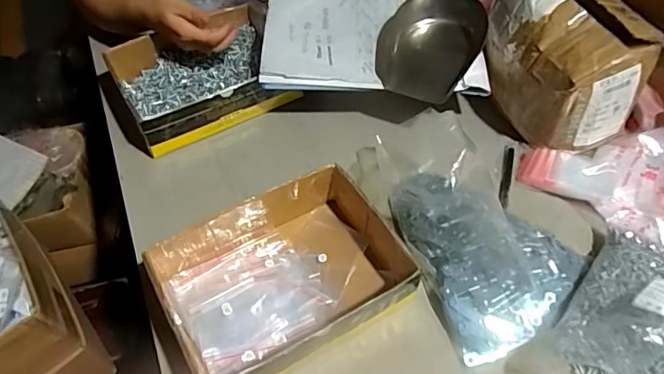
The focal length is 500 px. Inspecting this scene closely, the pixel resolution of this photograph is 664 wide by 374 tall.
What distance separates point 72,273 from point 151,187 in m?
0.476

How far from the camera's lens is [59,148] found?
968 millimetres

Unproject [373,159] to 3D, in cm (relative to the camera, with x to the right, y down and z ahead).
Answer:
(5.8, -3.8, 71.1)

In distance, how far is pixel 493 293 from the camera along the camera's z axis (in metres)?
0.548

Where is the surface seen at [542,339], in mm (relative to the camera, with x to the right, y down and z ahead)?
(222, 162, 541)

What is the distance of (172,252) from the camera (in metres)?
0.577

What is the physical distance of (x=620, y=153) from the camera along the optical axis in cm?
68.1

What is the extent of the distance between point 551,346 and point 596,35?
14.07 inches

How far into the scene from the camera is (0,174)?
942mm

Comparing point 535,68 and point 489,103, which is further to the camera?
point 489,103

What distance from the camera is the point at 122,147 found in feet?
2.331

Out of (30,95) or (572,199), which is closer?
(572,199)

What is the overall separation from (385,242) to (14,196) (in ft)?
2.410

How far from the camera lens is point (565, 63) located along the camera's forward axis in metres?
0.607

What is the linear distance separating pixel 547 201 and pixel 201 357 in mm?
463

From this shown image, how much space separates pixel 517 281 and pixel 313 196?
0.256m

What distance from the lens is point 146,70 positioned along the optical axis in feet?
2.508

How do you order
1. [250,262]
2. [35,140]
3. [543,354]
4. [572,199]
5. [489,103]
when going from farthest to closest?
[35,140] → [489,103] → [572,199] → [250,262] → [543,354]

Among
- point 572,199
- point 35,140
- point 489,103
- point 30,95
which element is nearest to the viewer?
point 572,199

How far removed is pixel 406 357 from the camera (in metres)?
0.545

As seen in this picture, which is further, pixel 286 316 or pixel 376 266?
pixel 376 266

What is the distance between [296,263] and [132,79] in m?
0.405

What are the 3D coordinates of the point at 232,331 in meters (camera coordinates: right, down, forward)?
(-0.107, 0.154, 0.534)
